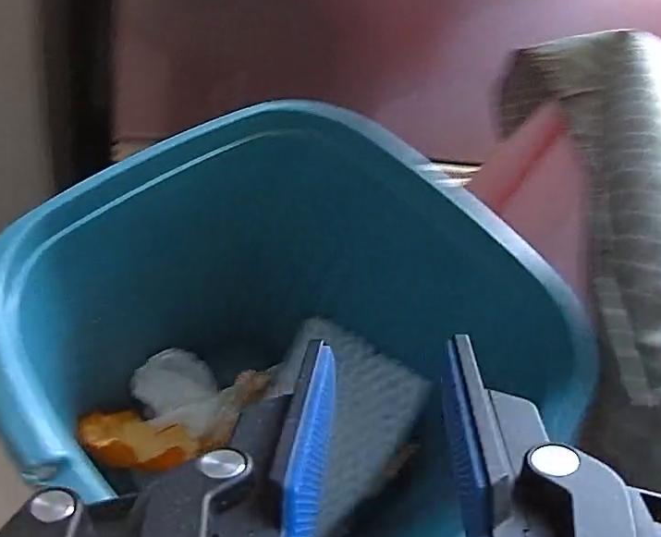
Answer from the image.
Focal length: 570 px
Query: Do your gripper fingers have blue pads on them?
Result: Yes, they do.
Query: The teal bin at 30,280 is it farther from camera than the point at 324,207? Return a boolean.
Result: false
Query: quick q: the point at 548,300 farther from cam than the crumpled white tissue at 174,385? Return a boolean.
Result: false
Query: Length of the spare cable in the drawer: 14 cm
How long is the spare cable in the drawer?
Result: 14 cm
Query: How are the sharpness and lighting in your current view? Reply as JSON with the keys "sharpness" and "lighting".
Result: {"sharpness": "somewhat blurry", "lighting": "dim and uneven"}
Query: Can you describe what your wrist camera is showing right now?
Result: I'm looking down into a container with some discarded items at the bottom, including something orange that looks like peel, something white and crumpled, and a grey textured piece. My two gripper fingers reach in from the bottom of the view. Behind the container is a pinkish surface, with a grey patterned fabric-like item to the right.
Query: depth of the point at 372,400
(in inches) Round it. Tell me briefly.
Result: Looks like 12 inches.
